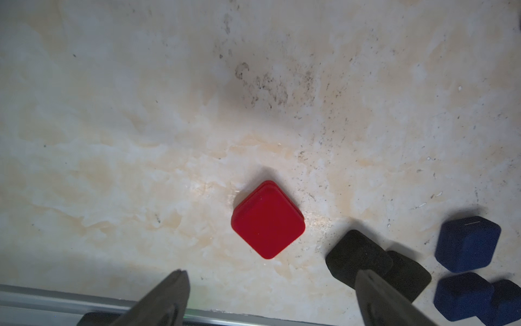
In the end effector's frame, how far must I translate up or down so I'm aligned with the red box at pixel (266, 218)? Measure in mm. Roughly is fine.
down 21 mm
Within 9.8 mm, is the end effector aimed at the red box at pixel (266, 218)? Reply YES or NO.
NO
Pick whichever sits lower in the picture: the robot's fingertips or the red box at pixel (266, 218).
the robot's fingertips
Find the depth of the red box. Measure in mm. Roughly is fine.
165 mm
